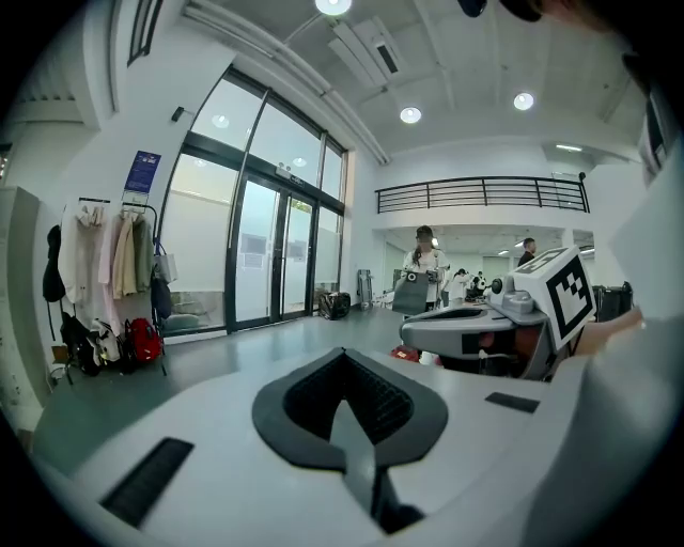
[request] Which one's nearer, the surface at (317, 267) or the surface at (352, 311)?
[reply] surface at (317, 267)
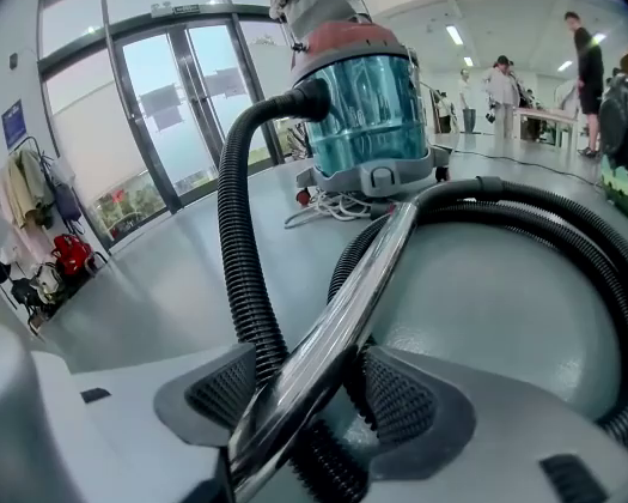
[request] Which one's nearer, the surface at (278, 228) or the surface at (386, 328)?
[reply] surface at (386, 328)
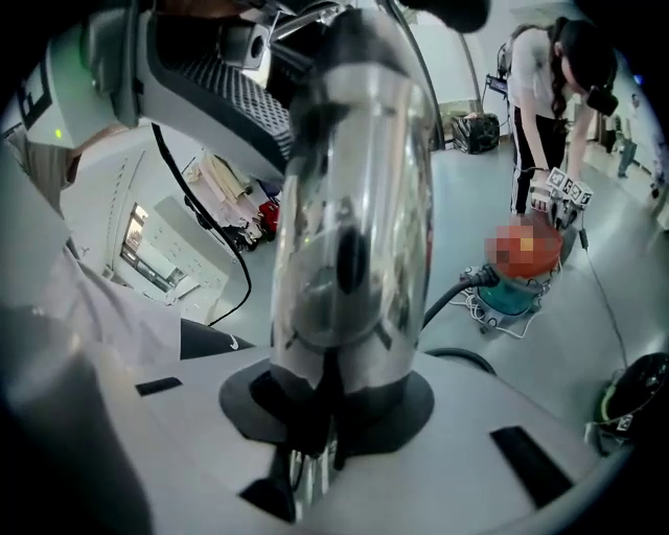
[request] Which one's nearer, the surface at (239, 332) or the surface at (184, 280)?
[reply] surface at (239, 332)
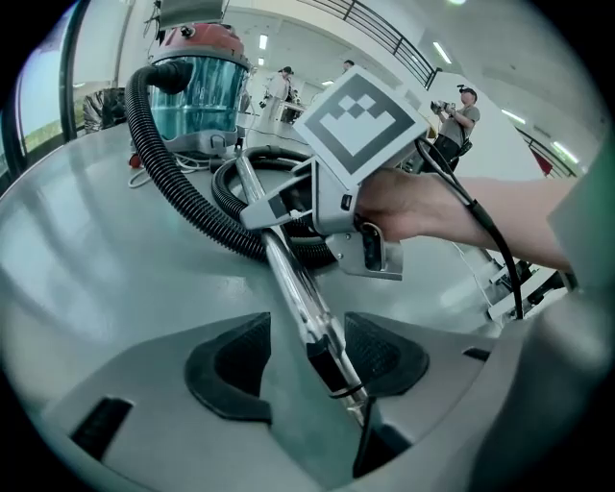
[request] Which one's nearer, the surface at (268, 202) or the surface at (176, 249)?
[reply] surface at (268, 202)
